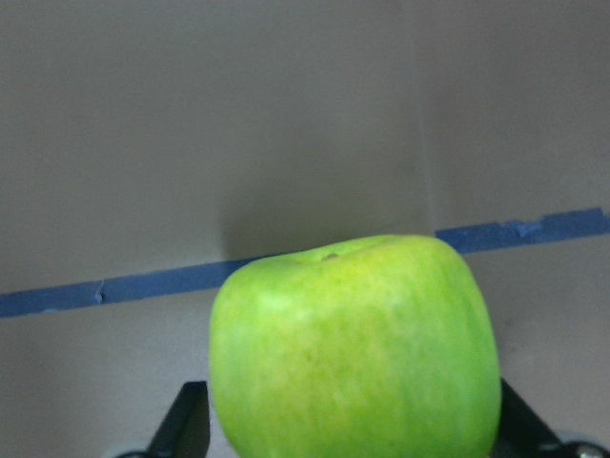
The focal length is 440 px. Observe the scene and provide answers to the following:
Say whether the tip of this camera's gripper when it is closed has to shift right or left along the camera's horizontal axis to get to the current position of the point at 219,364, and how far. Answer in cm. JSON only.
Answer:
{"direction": "left", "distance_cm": 3.7}

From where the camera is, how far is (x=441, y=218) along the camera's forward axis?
162mm

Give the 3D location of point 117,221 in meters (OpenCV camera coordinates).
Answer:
(-0.074, -0.003, 0.173)

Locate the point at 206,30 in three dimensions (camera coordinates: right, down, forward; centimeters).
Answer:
(-3.7, -7.3, 16.3)

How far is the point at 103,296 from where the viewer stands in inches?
6.96

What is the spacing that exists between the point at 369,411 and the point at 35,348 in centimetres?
14.6

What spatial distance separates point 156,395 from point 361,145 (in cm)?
12.8

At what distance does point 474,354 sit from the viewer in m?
0.12

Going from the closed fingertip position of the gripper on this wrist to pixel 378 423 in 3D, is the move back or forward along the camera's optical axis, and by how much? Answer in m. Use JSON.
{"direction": "back", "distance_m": 0.049}

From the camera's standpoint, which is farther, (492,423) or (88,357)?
(88,357)

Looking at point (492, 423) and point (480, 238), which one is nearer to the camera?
point (492, 423)

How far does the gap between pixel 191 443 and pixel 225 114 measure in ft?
0.36

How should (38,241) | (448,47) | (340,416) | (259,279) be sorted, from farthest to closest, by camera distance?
(38,241) > (448,47) > (259,279) > (340,416)

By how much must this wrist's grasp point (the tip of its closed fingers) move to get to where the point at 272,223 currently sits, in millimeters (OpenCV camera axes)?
(-25, -60, 8)

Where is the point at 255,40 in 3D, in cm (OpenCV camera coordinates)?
(-1.9, -6.9, 16.2)

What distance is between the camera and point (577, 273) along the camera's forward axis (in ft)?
0.53

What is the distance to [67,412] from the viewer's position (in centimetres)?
18.4

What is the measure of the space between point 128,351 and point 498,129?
0.17 metres

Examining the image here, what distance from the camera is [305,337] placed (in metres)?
0.12

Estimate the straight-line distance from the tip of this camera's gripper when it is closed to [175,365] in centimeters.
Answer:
6.7

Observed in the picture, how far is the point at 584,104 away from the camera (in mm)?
154

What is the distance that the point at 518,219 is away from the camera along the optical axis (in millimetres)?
160

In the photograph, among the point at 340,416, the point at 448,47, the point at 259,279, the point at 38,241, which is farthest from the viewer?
the point at 38,241

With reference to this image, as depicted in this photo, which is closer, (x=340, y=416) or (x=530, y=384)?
(x=340, y=416)

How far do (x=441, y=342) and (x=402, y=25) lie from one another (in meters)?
0.11

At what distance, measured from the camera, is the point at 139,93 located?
0.17m

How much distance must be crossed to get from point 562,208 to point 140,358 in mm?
170
